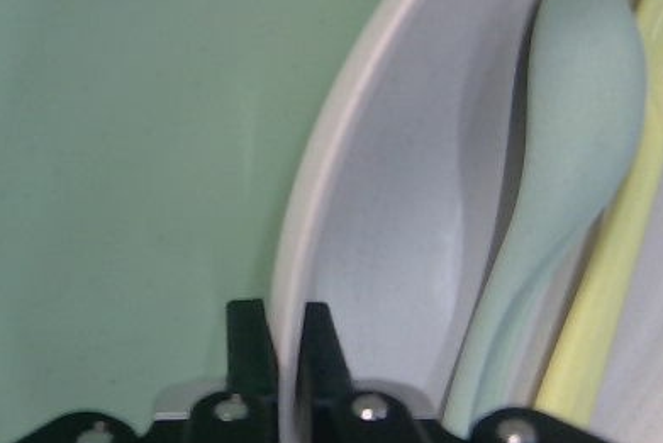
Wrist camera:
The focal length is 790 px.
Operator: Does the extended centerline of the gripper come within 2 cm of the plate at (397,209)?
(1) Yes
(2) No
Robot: 2
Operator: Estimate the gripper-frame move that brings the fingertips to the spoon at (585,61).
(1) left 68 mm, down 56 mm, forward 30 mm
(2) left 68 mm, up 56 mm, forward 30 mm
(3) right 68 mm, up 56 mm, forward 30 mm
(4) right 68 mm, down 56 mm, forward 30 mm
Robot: 3
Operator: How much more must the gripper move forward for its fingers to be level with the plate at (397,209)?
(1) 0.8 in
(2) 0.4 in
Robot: 1
